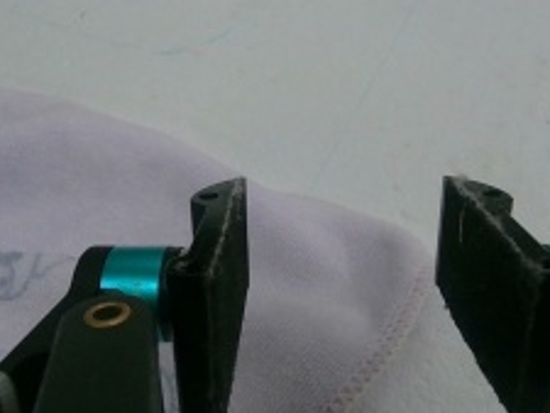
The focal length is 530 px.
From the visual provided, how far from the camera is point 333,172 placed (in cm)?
19.3

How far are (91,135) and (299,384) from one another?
0.416ft

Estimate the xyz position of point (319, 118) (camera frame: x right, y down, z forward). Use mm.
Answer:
(18, -35, 209)

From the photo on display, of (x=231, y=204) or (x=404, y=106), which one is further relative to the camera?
(x=404, y=106)

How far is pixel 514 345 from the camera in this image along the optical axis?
0.239 feet

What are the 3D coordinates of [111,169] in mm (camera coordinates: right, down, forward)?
(-61, -14, 201)

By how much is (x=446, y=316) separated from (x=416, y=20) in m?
0.145

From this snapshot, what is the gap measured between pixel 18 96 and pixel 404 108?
162mm

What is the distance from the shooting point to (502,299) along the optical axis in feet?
0.249

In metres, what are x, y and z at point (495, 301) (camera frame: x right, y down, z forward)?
(0.033, 0.014, 0.078)

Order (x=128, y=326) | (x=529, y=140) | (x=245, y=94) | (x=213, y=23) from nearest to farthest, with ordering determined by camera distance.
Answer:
(x=128, y=326) < (x=529, y=140) < (x=245, y=94) < (x=213, y=23)

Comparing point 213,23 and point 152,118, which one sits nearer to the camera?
point 152,118

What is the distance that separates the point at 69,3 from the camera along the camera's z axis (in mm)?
267

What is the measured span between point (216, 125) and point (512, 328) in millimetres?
155

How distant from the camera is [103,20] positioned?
0.256 metres

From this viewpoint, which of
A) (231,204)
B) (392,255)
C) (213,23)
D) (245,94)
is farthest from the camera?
(213,23)

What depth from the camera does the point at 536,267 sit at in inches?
2.69

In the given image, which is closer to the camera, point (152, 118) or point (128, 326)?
point (128, 326)

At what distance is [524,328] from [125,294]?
55 millimetres

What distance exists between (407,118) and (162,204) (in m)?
0.099

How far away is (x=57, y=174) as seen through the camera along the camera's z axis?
7.91 inches

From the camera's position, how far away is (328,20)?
0.804 ft

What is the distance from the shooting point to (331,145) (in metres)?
0.200
